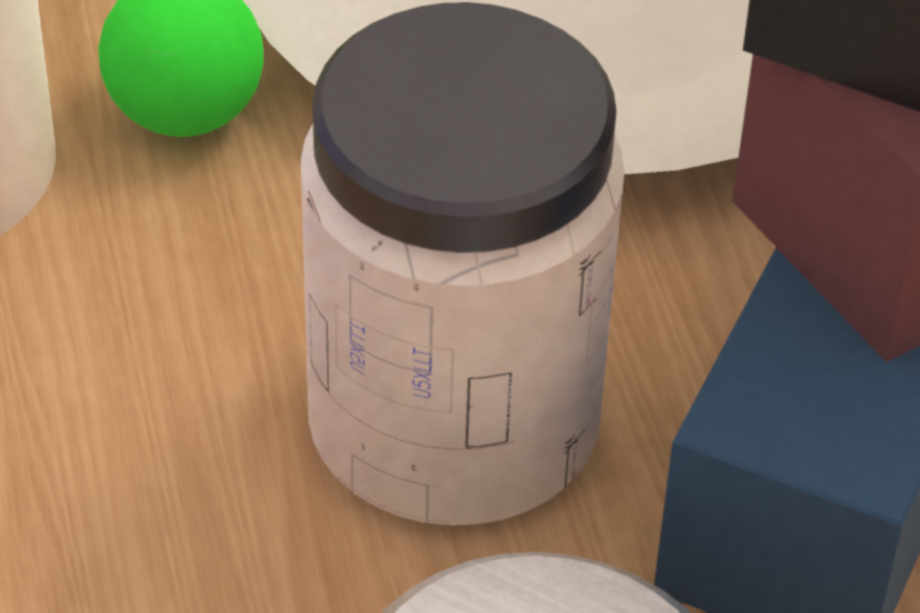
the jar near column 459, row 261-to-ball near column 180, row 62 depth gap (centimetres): 12.1
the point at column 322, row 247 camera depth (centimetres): 59.1
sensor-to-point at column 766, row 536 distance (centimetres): 60.0
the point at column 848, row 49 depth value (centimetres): 57.3
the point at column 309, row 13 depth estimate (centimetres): 74.0
